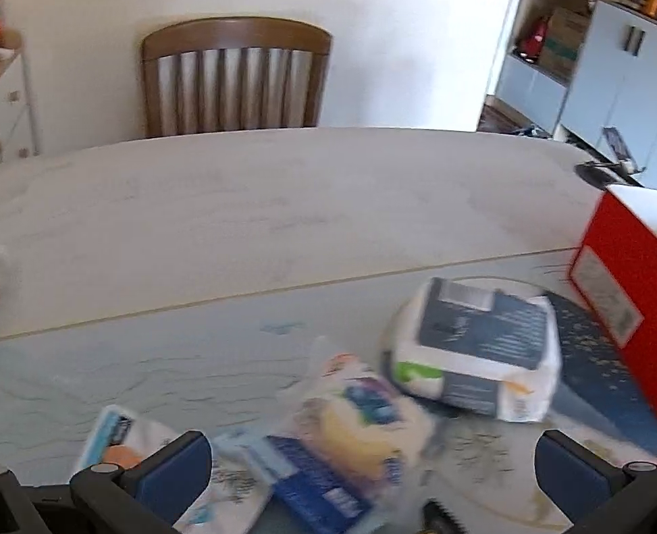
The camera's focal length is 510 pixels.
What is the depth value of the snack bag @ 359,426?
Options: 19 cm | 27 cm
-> 27 cm
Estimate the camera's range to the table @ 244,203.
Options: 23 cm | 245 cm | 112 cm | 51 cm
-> 51 cm
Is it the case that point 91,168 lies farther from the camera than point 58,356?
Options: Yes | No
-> Yes
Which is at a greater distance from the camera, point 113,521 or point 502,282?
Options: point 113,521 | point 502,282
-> point 502,282
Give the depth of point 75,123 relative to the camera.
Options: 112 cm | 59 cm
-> 112 cm
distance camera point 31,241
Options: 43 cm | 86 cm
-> 43 cm
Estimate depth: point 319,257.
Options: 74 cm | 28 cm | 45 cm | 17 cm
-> 45 cm
